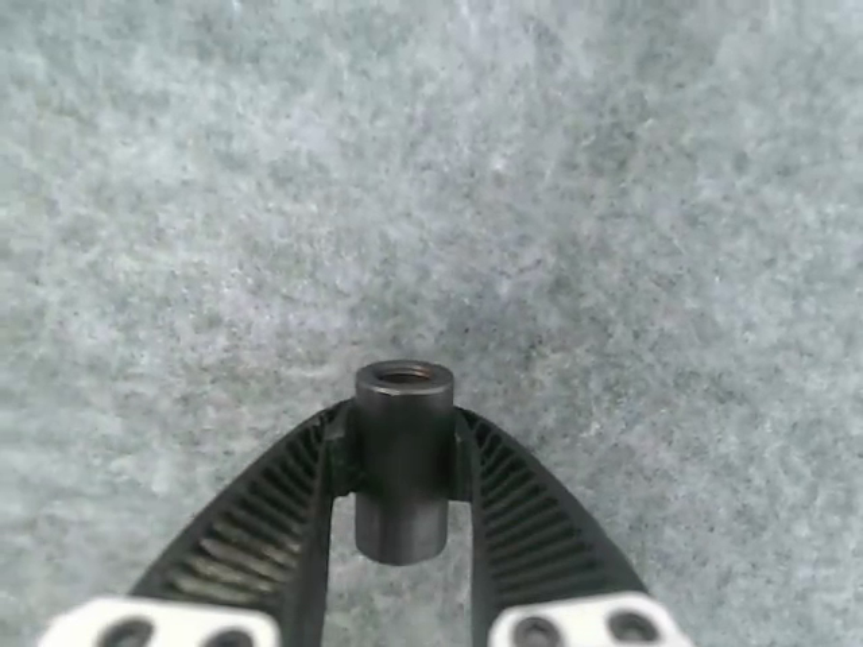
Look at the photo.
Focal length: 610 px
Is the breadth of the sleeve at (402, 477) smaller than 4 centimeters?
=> yes
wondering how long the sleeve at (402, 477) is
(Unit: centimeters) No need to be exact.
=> I make the sleeve at (402, 477) about 4 centimeters.
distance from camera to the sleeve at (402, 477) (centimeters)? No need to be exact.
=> Somewhere near 11 centimeters.
